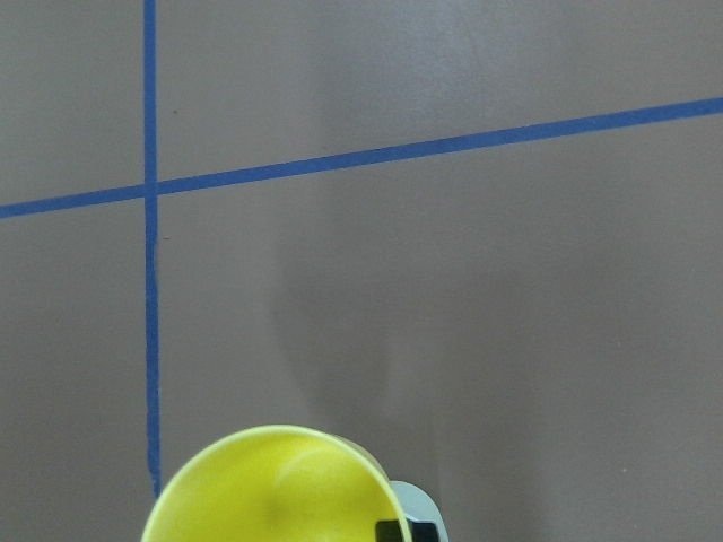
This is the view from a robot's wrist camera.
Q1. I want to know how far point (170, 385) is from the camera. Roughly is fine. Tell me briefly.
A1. Somewhere near 37 centimetres.

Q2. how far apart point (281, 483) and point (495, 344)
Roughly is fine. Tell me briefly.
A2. My estimate is 17 centimetres.

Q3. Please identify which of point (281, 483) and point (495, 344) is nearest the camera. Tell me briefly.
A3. Point (281, 483) is nearer.

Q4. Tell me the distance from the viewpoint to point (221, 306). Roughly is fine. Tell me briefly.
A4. The camera is 37 centimetres from point (221, 306).

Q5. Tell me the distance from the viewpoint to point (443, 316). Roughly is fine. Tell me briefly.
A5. It's roughly 34 centimetres from the lens.

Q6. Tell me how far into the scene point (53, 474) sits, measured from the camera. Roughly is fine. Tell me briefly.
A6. Its depth is about 37 centimetres.

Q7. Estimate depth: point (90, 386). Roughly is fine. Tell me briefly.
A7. Looks like 38 centimetres.

